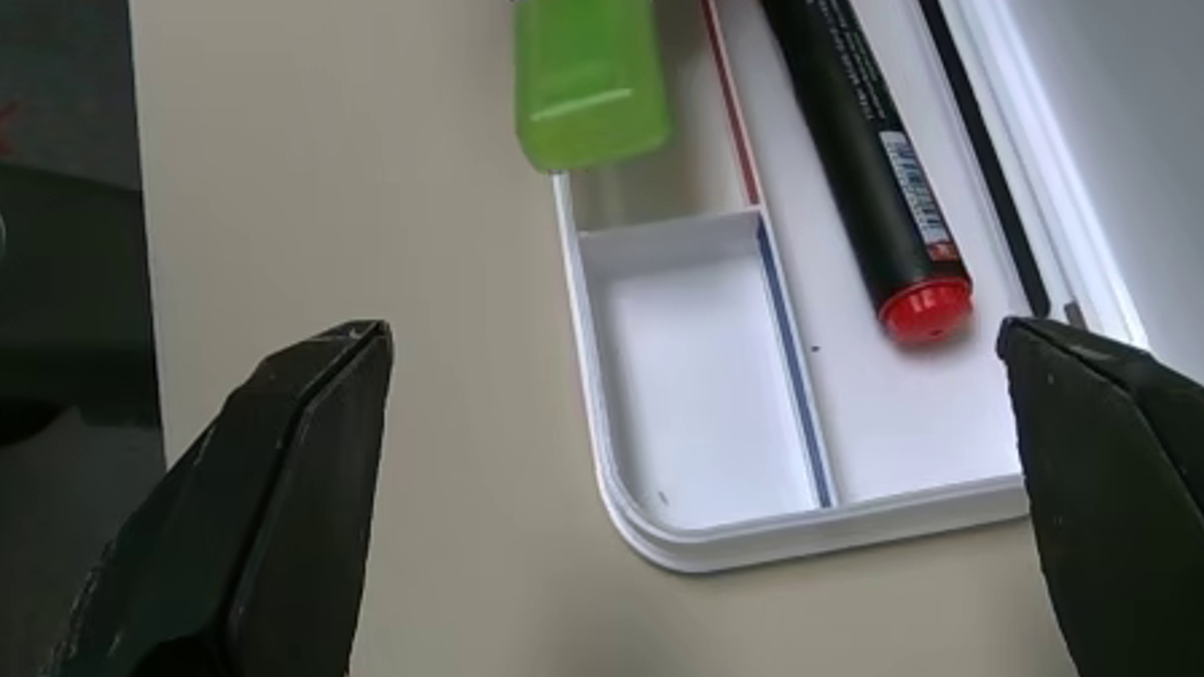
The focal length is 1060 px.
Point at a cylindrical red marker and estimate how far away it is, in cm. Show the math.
Pixel: (896, 229)
Endpoints: (805, 114), (885, 82)
Span in pixels = √((885 − 805)² + (114 − 82)²) = 86 px
True span ≈ 1.7 cm
Depth = focal length × true span ÷ span in pixels = 1060 × 1.7 ÷ 86 = 21.0 cm
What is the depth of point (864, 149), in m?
0.21
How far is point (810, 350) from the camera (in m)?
0.20
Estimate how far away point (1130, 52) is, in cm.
17.1
